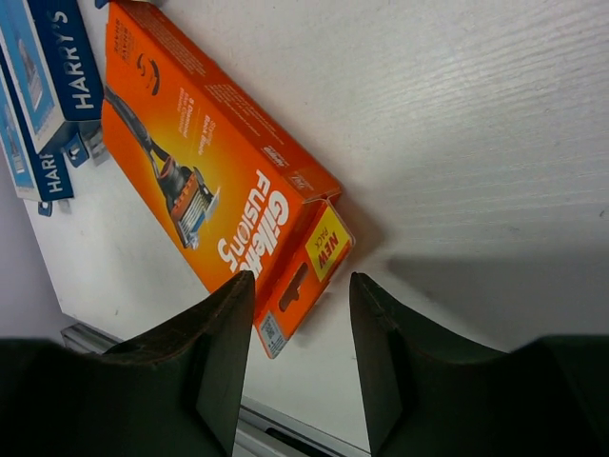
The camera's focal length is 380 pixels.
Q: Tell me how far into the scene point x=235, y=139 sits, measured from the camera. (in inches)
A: 6.5 inches.
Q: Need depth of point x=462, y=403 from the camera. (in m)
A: 0.049 meters.
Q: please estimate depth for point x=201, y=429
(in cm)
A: 7.8 centimeters.
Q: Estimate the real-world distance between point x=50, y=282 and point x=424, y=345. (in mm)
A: 800 millimeters.
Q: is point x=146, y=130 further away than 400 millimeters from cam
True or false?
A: False.
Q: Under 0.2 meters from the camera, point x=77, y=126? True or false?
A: False.
